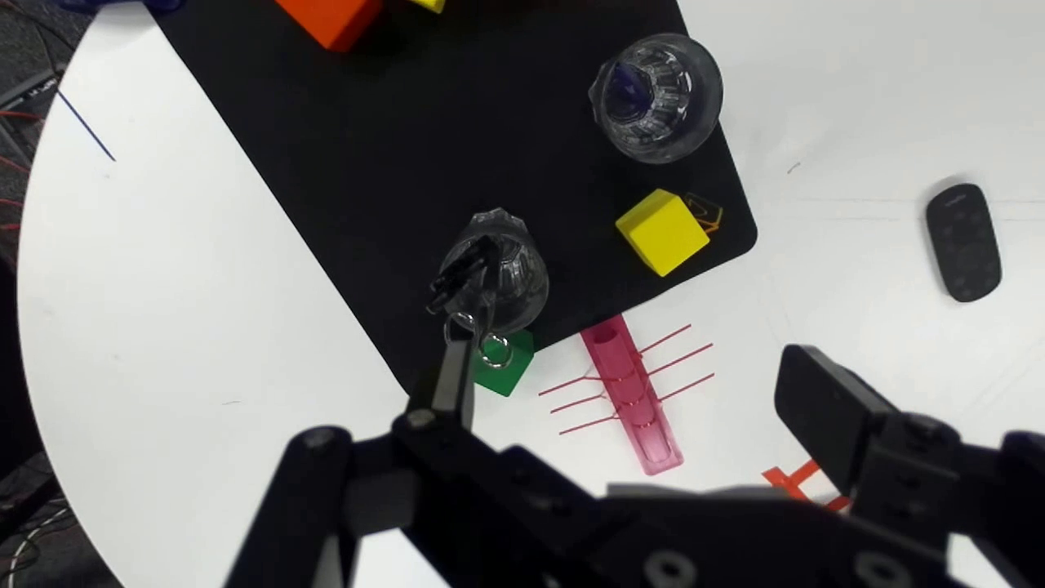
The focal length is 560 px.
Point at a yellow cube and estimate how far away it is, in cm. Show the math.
Position in the image: (666, 237)
Opposite edges: (640, 202), (685, 260)
Apparent span = √((685 − 640)² + (260 − 202)²) = 73 px
True span ≈ 6.3 cm
Depth = focal length × true span ÷ apparent span = 560 × 6.3 ÷ 73 = 48.3 cm
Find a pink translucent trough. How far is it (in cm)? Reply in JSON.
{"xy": [632, 408], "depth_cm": 54.9}
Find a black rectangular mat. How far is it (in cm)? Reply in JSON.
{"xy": [424, 154], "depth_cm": 48.0}
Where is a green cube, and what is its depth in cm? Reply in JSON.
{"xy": [510, 376], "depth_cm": 49.7}
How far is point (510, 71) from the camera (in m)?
0.46
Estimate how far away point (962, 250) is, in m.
0.52
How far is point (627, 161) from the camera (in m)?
0.49
